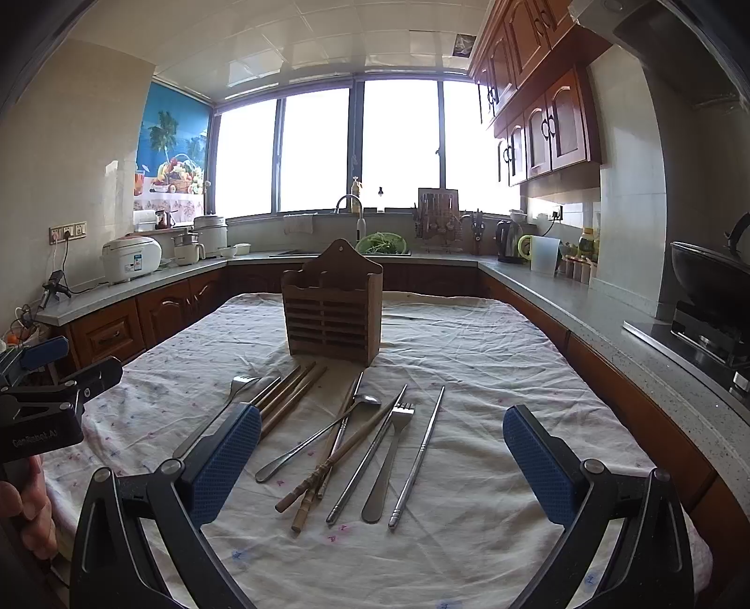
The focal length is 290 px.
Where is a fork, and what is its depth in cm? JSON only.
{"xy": [402, 415], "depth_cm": 29.9}
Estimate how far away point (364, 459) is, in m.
0.247
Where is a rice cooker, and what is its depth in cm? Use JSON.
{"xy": [141, 261], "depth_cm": 105.1}
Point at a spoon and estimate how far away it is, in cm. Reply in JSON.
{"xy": [261, 476], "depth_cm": 21.6}
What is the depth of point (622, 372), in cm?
33.0
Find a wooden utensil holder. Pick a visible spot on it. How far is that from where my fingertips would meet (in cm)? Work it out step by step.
Where the fingertips would meet: pixel (383, 400), depth: about 12.9 cm
Wooden utensil holder: pixel (334, 297), depth: about 41.6 cm
Ahead = object depth - fingertip depth = 41.6 - 12.9 = 28.7 cm
Right of the fingertips: about -6.9 cm
Down from the fingertips: about -7.2 cm
Distance = sqrt(ahead^2 + right^2 + down^2) = sqrt(28.7^2 + (-6.9)^2 + (-7.2)^2) = 30.4 cm
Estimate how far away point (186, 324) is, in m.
1.214
